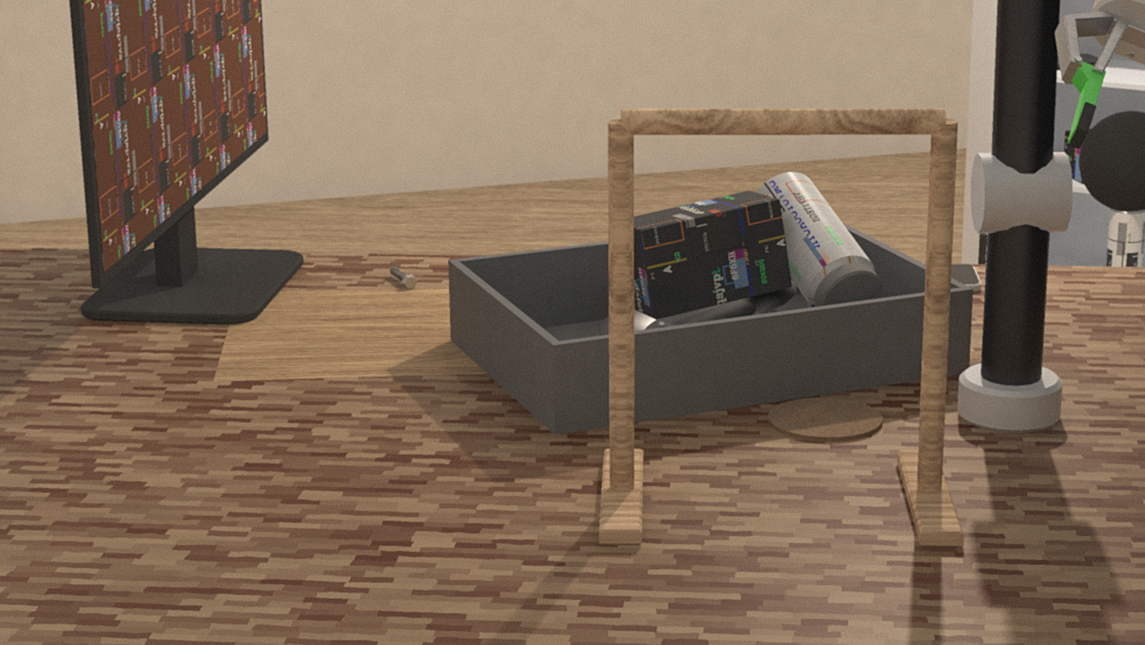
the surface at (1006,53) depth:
1.70 m.
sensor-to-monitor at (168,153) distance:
2.05 m.
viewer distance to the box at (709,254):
1.90 m.
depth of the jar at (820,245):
1.90 m.
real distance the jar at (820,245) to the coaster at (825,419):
0.18 m.
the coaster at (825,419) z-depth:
1.79 m.
